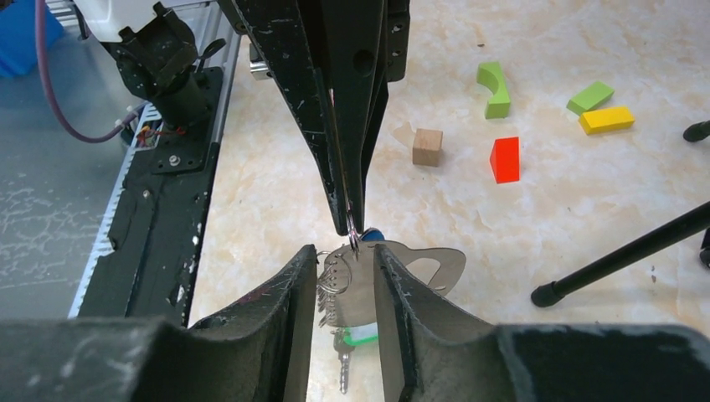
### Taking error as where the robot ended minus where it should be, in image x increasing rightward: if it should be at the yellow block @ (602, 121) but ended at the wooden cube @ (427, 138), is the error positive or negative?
negative

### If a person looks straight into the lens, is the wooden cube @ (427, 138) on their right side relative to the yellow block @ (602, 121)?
yes

